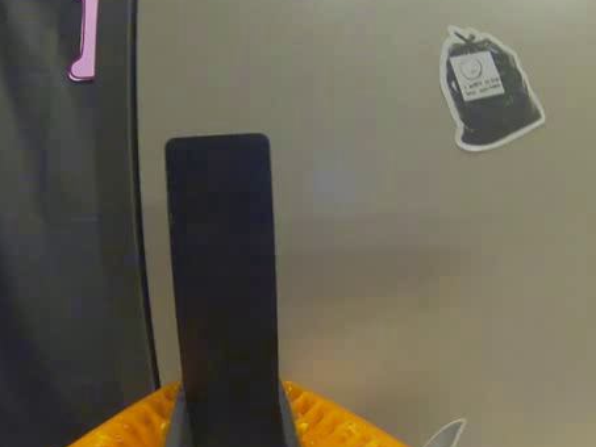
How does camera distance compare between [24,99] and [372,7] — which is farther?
[24,99]

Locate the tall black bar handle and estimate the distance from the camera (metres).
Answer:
(220, 287), 0.117 metres

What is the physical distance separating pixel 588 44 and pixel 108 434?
248 mm

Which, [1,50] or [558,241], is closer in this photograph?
[558,241]

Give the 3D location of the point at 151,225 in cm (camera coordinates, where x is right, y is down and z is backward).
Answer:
(-5.4, 0.1, -15.5)

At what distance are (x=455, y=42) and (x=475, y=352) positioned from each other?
5.61 inches

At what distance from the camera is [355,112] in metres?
0.152

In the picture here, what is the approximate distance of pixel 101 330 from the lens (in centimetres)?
81.1

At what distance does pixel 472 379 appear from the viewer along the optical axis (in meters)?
0.164

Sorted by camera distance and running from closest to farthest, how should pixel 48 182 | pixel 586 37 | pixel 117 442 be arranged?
pixel 117 442
pixel 586 37
pixel 48 182

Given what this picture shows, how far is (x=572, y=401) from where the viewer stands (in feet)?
0.543

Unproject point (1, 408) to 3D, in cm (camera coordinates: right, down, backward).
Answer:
(-66.6, 51.8, -74.4)

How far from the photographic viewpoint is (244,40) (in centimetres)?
15.0

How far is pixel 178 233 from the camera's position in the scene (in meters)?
0.114

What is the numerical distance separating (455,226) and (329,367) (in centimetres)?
7.9

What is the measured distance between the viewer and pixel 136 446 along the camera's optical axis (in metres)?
0.096

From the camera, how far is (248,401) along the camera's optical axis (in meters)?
0.124

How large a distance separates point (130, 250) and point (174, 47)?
0.093 metres
